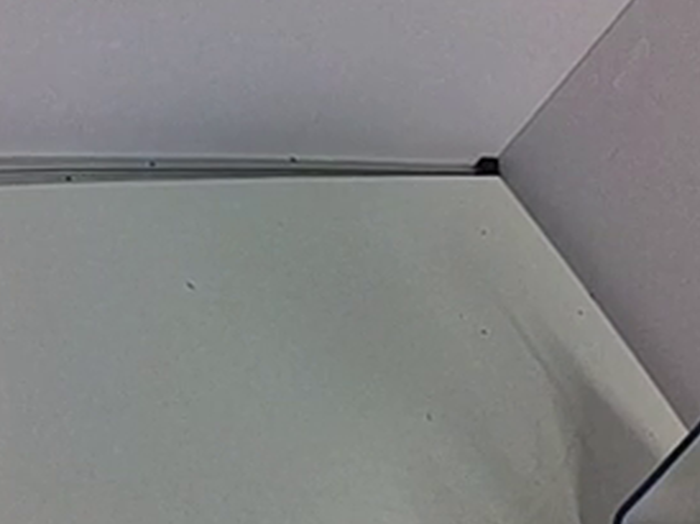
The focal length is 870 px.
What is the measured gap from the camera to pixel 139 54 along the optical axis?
0.580 meters

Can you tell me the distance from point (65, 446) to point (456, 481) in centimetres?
27.7

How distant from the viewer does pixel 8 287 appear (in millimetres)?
495

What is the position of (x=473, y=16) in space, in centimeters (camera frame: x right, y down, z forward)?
(11.1, -21.8, 74.8)

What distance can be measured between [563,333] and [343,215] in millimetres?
243

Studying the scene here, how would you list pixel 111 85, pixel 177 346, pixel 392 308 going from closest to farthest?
pixel 177 346
pixel 111 85
pixel 392 308

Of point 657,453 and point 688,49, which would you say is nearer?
point 657,453

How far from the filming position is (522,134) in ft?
3.188

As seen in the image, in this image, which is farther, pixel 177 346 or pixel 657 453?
pixel 657 453

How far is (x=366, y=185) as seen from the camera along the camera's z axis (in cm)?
79.2

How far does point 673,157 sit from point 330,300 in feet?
1.380

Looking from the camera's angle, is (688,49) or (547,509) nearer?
(547,509)

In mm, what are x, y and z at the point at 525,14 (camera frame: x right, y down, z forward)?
(164, -231, 780)

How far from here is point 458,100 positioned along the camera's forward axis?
2.788ft

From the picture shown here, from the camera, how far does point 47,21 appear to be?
511mm

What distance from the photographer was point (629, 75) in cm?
87.6

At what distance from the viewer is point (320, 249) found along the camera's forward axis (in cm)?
68.8

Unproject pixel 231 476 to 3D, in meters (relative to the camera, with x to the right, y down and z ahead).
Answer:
(-0.069, 0.125, 0.493)

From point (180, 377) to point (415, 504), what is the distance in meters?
0.175

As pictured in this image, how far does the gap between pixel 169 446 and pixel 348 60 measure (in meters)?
0.366

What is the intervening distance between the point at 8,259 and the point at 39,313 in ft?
0.143

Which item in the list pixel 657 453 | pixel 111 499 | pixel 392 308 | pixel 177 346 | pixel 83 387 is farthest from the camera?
pixel 657 453

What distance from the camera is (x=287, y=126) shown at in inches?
29.07
